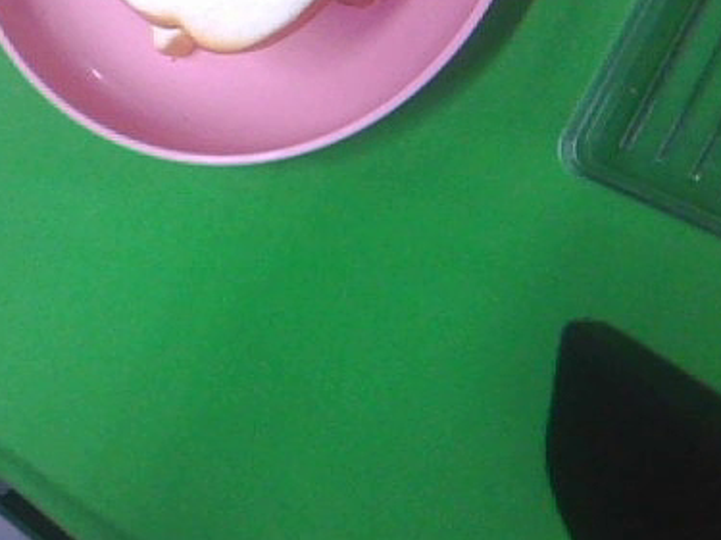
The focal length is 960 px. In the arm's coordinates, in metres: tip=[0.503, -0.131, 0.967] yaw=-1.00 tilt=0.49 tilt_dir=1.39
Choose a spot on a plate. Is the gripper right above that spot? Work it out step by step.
Plate: at (285, 98)
Where the gripper would land: (448, 225)
Offset right in the image ≈ -0.057 m
Offset up in the image ≈ 0.043 m
Image right, in the arm's axes = (cos(yaw), sin(yaw)) = (cos(-1.00), sin(-1.00)) = (0.540, -0.841)
Image up, in the arm's axes = (-sin(yaw), cos(yaw)) = (0.841, 0.540)
Move = offset right × image right + offset up × image up = -0.057 × (0.540, -0.841) + 0.043 × (0.841, 0.540) = (0.005, 0.071) m
Target = tip + move = (0.503, -0.131) + (0.005, 0.071) = (0.508, -0.060) m
Distance to move = √(0.005² + 0.071²) = 0.071 m
Lined up (within 0.02 m)? 0.071 ≥ 0.02, so no
